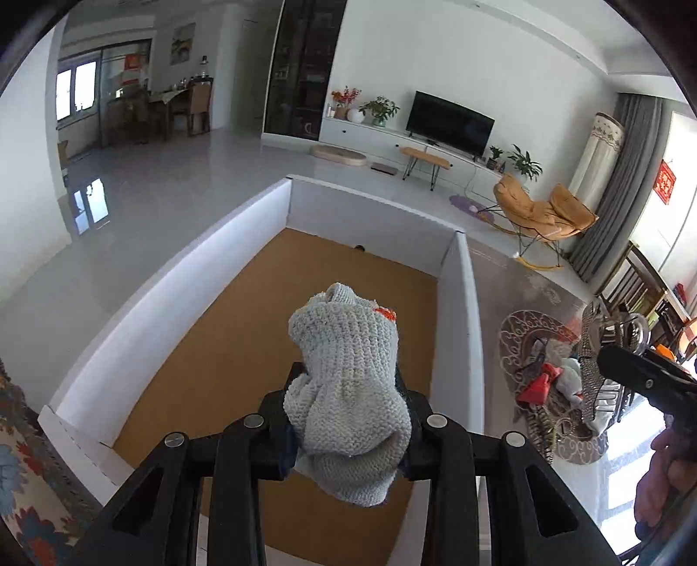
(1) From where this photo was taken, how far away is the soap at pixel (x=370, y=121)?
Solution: not in this picture
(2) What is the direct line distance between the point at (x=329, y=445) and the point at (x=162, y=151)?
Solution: approx. 370.2 centimetres
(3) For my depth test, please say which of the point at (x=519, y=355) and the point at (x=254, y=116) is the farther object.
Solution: the point at (x=254, y=116)
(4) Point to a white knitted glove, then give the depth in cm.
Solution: (x=348, y=392), 8.7 centimetres
